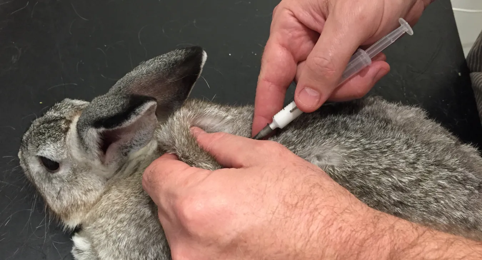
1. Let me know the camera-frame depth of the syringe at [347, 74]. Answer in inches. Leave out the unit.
11.7
